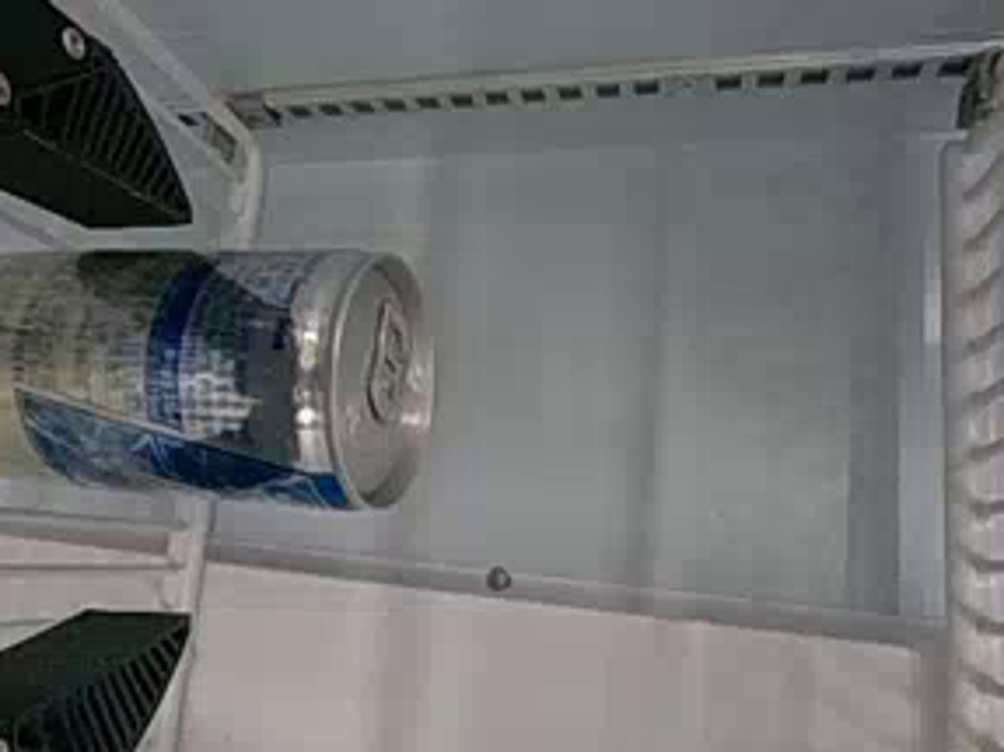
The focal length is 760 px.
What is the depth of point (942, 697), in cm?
23.5
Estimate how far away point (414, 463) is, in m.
0.17
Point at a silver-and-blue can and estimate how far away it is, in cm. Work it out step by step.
Pixel: (106, 372)
Edges: (127, 250), (127, 487)
Size in the image = 487 - 250 = 237 px
True size ≈ 4.8 cm
Depth = focal length · true size / size in the image = 760 · 4.8 / 237 = 15.4 cm
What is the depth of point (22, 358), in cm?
14.8
